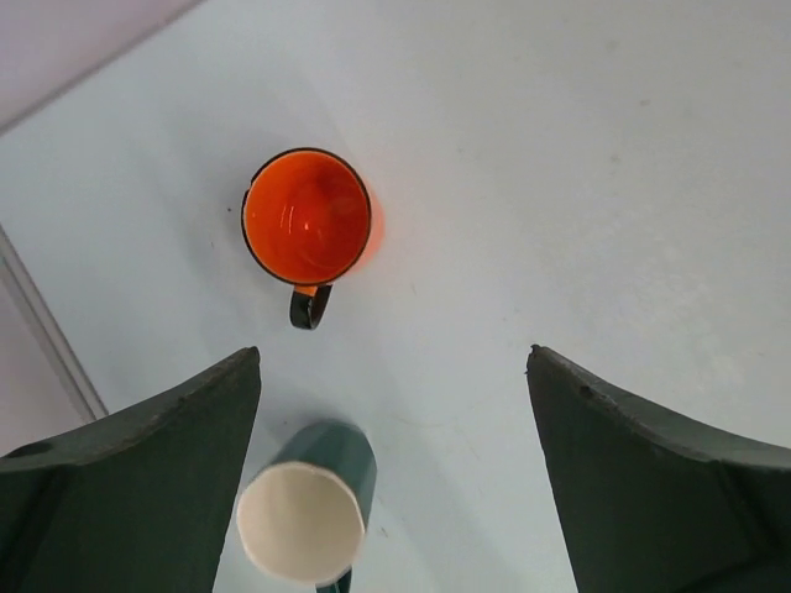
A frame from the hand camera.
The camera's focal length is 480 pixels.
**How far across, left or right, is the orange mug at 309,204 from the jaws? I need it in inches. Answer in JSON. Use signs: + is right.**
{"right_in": -2.8}

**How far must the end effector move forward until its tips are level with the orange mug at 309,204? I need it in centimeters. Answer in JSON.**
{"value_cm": 22.6}

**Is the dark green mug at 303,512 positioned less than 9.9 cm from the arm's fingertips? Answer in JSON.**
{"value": false}

